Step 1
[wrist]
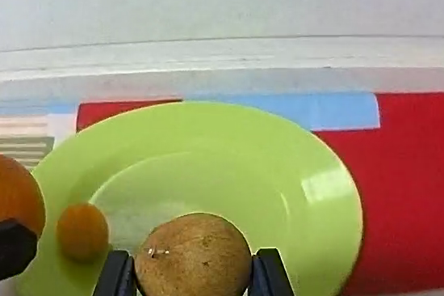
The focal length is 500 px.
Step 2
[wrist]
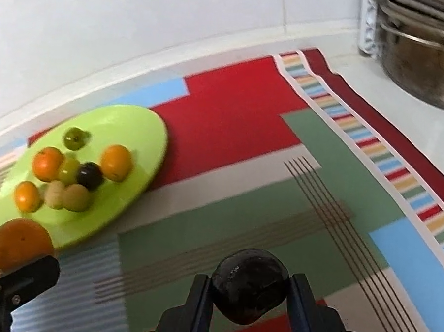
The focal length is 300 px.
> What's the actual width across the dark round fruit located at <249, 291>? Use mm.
29 millimetres.
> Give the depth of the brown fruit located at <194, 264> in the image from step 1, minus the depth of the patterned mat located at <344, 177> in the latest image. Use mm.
-150 millimetres.
